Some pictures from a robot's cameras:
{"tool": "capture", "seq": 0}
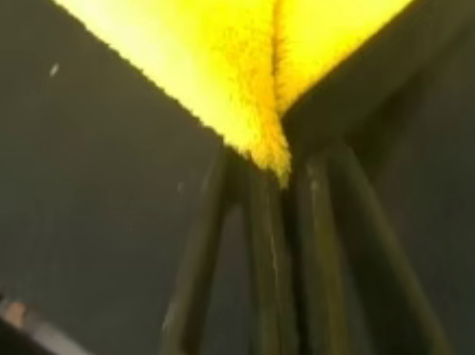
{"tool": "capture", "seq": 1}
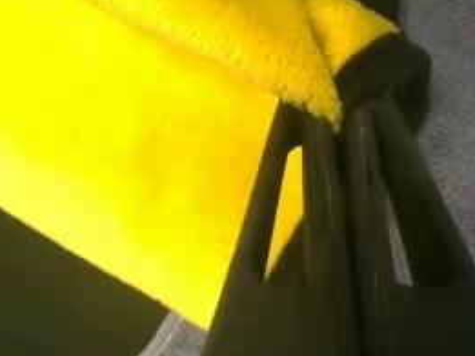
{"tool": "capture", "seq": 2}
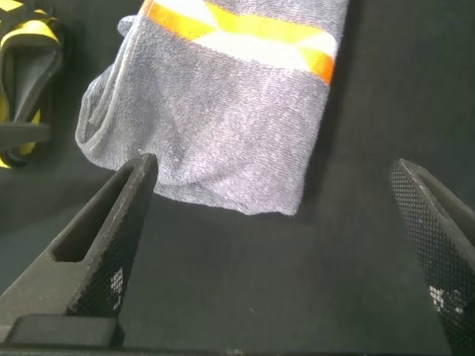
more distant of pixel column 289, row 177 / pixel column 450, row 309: pixel column 289, row 177
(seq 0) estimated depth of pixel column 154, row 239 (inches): 9.1
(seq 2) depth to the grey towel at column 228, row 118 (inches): 9.7
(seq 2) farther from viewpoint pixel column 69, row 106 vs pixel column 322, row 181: pixel column 69, row 106
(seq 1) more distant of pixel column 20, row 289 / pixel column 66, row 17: pixel column 20, row 289
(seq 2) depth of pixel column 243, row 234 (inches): 10.8
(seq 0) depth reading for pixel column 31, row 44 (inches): 7.9
